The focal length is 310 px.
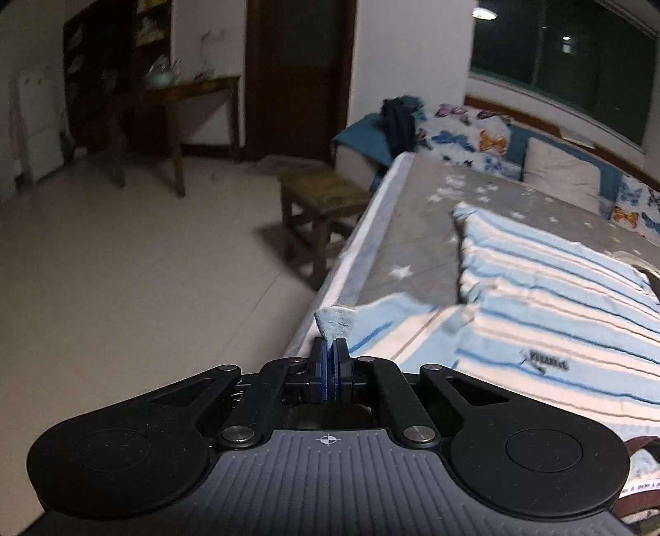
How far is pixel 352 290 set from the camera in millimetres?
280

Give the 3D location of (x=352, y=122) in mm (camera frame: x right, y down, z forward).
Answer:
(171, -1088, 2070)

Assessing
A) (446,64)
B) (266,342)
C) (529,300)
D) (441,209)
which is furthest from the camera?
(446,64)

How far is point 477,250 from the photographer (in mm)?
331

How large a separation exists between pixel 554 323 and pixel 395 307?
182 mm

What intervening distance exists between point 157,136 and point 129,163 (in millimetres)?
393

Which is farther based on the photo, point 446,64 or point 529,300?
point 446,64

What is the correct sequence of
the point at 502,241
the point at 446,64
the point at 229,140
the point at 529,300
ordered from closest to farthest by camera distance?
the point at 529,300 → the point at 502,241 → the point at 446,64 → the point at 229,140

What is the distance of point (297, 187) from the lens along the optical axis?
1.139m

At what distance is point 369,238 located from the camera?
353mm

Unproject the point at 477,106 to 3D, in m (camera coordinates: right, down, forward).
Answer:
(1.076, -1.202, 1.838)

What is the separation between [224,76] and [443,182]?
214.8 cm

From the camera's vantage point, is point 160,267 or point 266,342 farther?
point 160,267

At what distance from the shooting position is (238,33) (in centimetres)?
184.4

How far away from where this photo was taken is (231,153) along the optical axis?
2432 mm

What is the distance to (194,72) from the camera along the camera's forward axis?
210.2 centimetres

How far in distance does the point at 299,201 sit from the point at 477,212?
2.611 feet

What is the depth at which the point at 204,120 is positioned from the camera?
2367mm

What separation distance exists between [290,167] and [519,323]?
7.836ft

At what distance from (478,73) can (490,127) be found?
1.004 m

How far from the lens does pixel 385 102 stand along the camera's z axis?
1.320 meters

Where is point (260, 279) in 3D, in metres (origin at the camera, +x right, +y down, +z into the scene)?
(-0.304, 0.034, 1.346)

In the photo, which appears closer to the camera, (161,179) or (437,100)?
(437,100)
